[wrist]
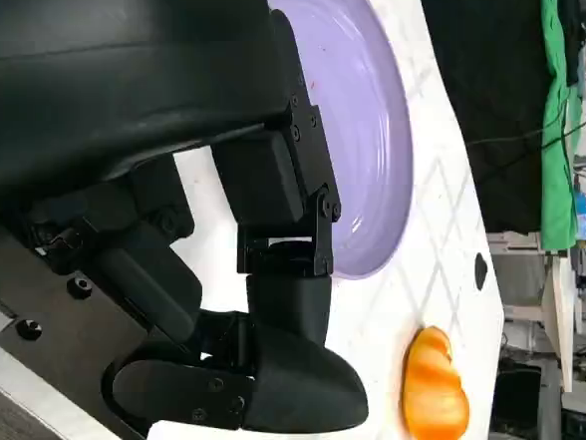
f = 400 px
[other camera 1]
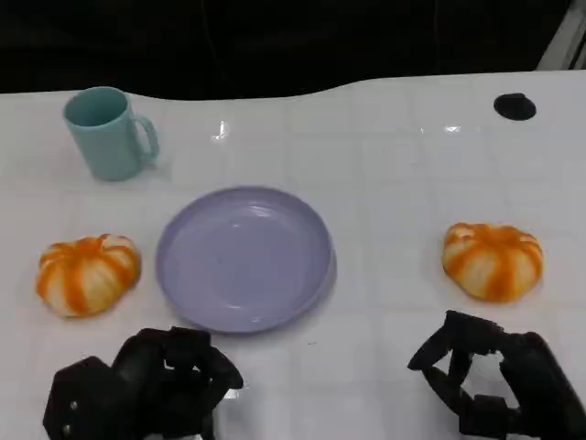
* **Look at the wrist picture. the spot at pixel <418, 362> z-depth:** 37.6 centimetres
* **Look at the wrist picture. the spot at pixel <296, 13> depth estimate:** 25.7 centimetres
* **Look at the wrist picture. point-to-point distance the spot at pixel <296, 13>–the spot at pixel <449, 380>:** 34.0 centimetres
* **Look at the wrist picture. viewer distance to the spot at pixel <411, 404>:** 36.2 centimetres
